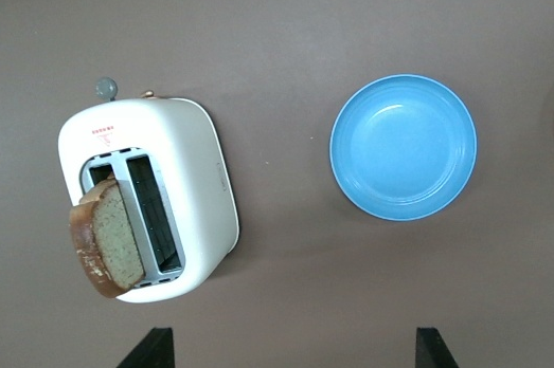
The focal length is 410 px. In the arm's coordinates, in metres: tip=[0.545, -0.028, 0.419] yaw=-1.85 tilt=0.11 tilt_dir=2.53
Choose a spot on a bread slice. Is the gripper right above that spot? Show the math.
Bread slice: at (101, 230)
Going straight down, the gripper lands at: (326, 166)
Error right in the picture ≈ -0.206 m
Error up in the picture ≈ -0.022 m
Picture right, in the arm's axes = (cos(yaw), sin(yaw)) = (cos(-1.85), sin(-1.85)) = (-0.276, -0.961)
Picture up, in the arm's axes = (-sin(yaw), cos(yaw)) = (0.961, -0.276)
Move = error right × picture right + error up × picture up = -0.206 × (-0.276, -0.961) + (-0.022) × (0.961, -0.276) = (0.036, 0.204) m
New position = tip + move = (0.545, -0.028) + (0.036, 0.204) = (0.581, 0.176) m
Distance to move = √(0.036² + 0.204²) = 0.207 m
Lined up (within 0.02 m)? 0.207 ≥ 0.02, so no
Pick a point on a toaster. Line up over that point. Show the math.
Toaster: at (157, 144)
Going straight down, the gripper lands at: (326, 166)
Error right in the picture ≈ -0.170 m
Error up in the picture ≈ 0.052 m
Picture right, in the arm's axes = (cos(yaw), sin(yaw)) = (cos(-1.85), sin(-1.85)) = (-0.276, -0.961)
Picture up, in the arm's axes = (-sin(yaw), cos(yaw)) = (0.961, -0.276)
Move = error right × picture right + error up × picture up = -0.170 × (-0.276, -0.961) + 0.052 × (0.961, -0.276) = (0.097, 0.149) m
New position = tip + move = (0.545, -0.028) + (0.097, 0.149) = (0.642, 0.121) m
Distance to move = √(0.097² + 0.149²) = 0.178 m
Already lined up (within 0.02 m)? 0.178 ≥ 0.02, so no
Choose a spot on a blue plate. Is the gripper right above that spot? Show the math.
Blue plate: at (405, 134)
Going straight down, the gripper lands at: (326, 166)
Error right in the picture ≈ 0.110 m
Error up in the picture ≈ 0.044 m
Picture right, in the arm's axes = (cos(yaw), sin(yaw)) = (cos(-1.85), sin(-1.85)) = (-0.276, -0.961)
Picture up, in the arm's axes = (-sin(yaw), cos(yaw)) = (0.961, -0.276)
Move = error right × picture right + error up × picture up = 0.110 × (-0.276, -0.961) + 0.044 × (0.961, -0.276) = (0.012, -0.118) m
New position = tip + move = (0.545, -0.028) + (0.012, -0.118) = (0.557, -0.146) m
Distance to move = √(0.012² + (-0.118)²) = 0.119 m
Lined up (within 0.02 m)? 0.119 ≥ 0.02, so no
